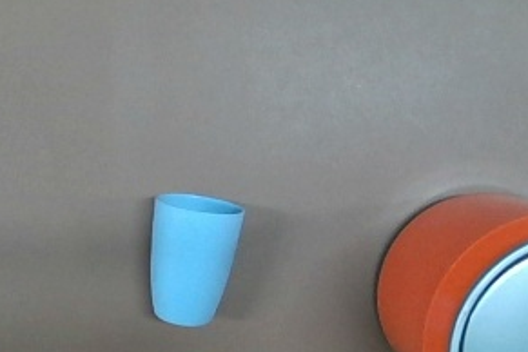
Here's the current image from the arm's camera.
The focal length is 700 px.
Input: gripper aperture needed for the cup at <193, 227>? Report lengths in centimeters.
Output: 7.2 cm
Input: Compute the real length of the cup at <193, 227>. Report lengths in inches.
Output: 4.6 in
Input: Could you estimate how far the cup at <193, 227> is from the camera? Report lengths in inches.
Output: 23.3 in
